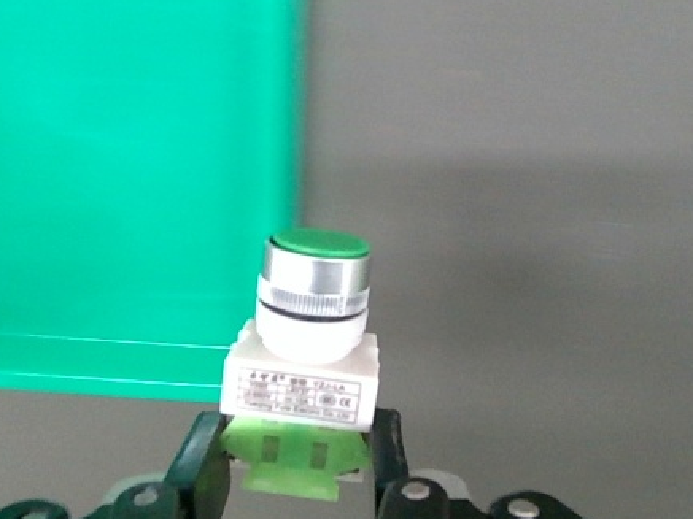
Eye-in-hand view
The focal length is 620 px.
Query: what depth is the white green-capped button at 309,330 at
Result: Approx. 147 mm
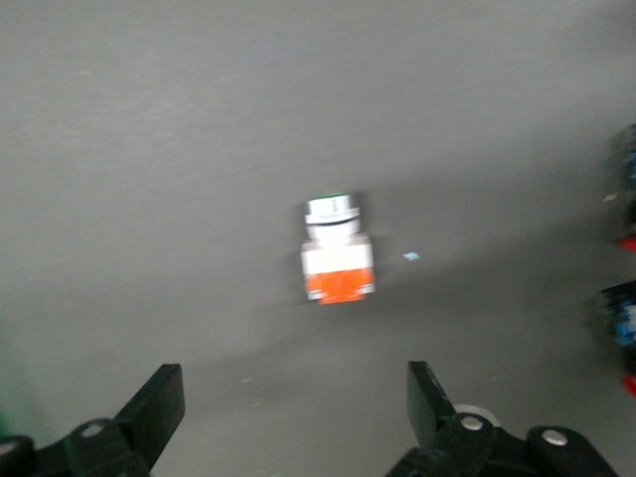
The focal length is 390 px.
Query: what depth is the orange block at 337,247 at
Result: Approx. 227 mm
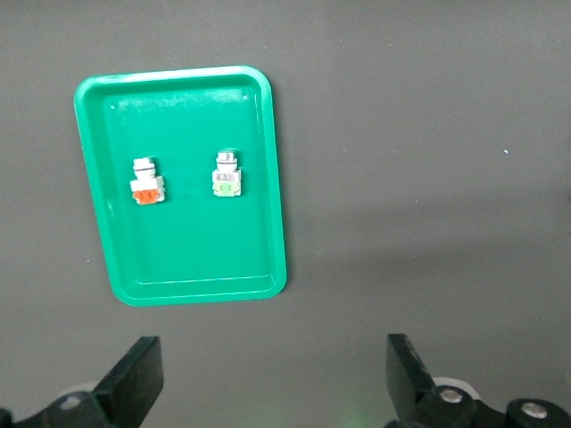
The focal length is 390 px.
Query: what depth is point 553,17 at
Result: Approx. 500 mm
